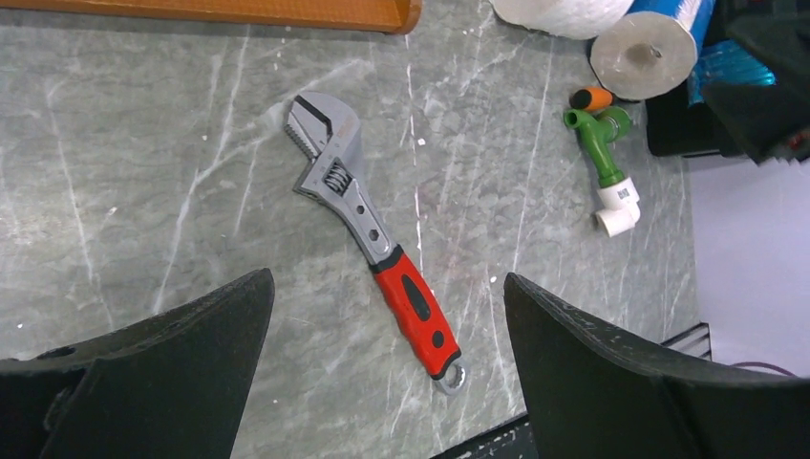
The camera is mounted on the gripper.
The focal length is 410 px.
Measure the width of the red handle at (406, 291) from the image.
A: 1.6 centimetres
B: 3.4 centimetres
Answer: B
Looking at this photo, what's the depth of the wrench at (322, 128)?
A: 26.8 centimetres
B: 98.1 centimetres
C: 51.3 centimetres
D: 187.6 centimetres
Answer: A
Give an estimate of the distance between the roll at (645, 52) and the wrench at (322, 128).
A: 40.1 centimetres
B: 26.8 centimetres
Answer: A
